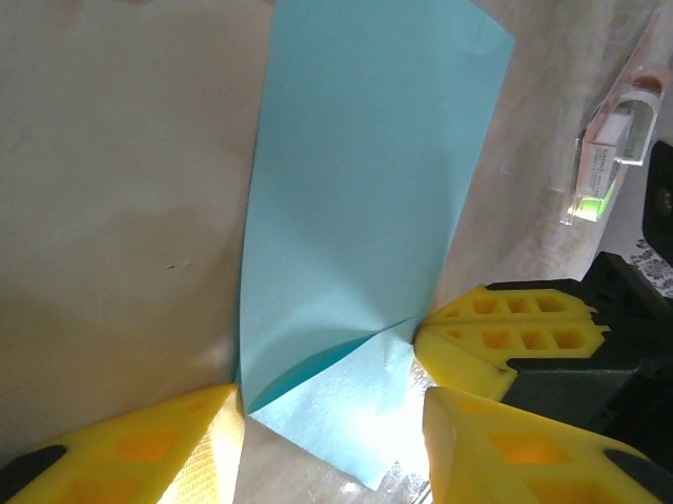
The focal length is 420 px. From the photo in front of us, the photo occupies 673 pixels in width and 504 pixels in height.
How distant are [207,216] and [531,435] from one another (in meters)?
0.069

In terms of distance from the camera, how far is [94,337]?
6.6 centimetres

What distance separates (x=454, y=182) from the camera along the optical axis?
147mm

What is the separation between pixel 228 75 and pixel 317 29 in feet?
0.071

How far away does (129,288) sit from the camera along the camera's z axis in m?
0.068

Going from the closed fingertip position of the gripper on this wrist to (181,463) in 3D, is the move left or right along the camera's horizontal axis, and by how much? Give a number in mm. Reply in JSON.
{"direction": "left", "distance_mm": 23}

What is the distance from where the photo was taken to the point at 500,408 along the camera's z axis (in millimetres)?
79

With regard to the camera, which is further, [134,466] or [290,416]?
[290,416]

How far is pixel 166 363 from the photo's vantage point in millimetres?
79

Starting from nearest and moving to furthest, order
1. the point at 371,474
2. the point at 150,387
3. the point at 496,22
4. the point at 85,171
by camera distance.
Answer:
the point at 85,171, the point at 150,387, the point at 496,22, the point at 371,474

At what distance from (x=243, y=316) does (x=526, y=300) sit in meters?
0.123

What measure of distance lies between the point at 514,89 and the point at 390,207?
83mm

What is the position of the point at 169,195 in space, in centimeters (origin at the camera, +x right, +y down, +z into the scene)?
(-2.6, -1.0, 6.7)

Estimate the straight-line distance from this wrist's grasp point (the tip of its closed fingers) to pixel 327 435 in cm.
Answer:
5.3

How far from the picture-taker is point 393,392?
17.2cm

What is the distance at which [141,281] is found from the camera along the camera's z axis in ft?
0.226

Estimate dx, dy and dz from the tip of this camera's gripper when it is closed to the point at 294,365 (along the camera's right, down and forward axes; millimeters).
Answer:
(-10, -4, 18)

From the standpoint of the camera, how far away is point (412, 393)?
0.626 ft

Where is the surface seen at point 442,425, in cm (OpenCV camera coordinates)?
(2.2, 3.3, 8.0)

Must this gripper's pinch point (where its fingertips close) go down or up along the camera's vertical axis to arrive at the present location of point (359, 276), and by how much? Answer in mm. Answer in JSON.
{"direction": "up", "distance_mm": 28}

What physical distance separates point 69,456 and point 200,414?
21 millimetres

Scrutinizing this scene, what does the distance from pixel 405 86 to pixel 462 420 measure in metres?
0.079

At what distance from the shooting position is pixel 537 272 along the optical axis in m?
0.310

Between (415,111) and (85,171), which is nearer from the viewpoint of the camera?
(85,171)

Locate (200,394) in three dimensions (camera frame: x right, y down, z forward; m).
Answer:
(-0.027, 0.029, 0.085)

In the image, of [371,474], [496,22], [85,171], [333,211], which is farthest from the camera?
[371,474]
